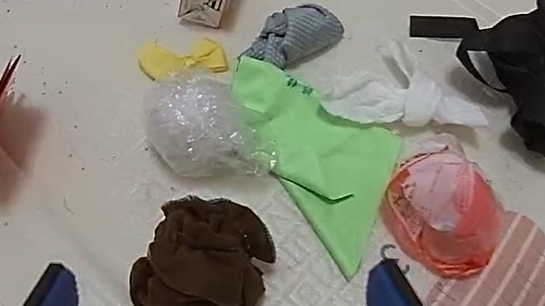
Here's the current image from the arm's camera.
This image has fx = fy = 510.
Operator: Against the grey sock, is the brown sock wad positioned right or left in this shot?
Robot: left
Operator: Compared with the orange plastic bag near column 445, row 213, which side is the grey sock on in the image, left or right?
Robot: left
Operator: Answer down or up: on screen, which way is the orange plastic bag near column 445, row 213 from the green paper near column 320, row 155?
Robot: down
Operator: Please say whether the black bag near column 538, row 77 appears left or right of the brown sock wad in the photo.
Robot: right
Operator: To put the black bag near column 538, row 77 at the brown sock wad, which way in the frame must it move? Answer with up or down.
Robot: down
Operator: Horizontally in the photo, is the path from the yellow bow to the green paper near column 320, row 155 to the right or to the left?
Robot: right
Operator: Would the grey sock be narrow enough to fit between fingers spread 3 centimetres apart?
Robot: no
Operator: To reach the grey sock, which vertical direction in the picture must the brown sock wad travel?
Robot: up
